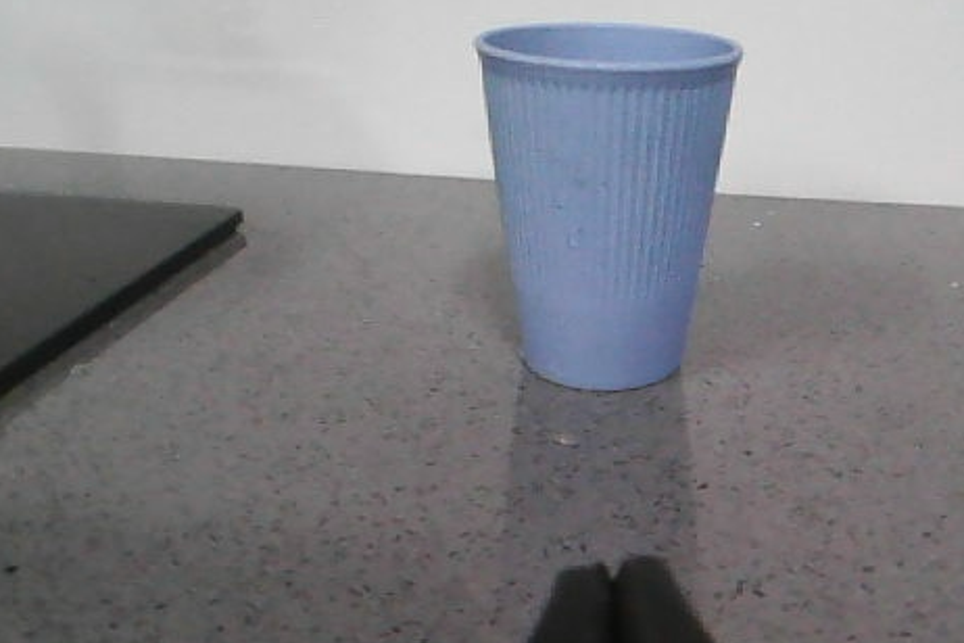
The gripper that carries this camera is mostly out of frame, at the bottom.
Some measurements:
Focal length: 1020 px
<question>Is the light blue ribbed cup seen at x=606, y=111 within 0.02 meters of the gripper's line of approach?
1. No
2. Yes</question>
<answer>1</answer>
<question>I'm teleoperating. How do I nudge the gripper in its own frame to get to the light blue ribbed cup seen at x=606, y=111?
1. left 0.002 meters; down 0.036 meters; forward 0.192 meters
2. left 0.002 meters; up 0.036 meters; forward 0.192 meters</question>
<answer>2</answer>
